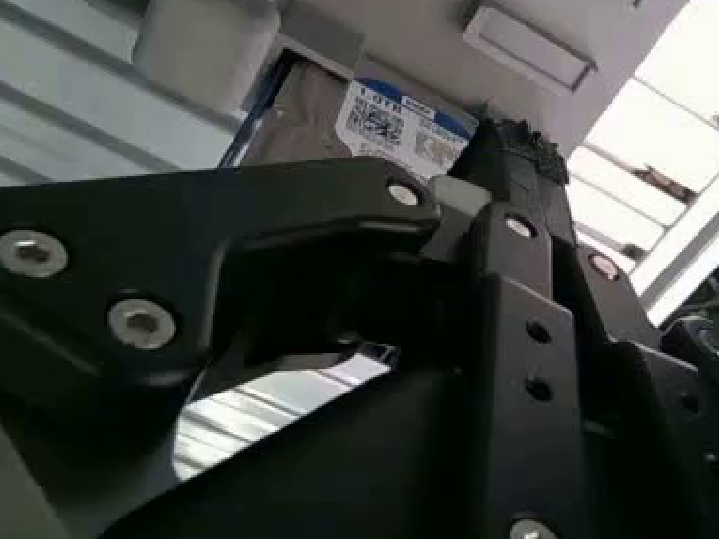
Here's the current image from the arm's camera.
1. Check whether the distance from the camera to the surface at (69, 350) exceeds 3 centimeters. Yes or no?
yes
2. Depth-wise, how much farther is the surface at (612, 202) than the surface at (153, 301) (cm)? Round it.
29 centimeters
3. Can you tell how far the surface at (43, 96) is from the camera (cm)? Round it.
37 centimeters
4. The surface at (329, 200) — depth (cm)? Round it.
10 centimeters
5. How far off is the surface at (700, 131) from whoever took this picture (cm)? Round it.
34 centimeters
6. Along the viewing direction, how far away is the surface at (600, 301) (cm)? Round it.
11 centimeters
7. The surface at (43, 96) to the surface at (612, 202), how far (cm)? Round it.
27 centimeters
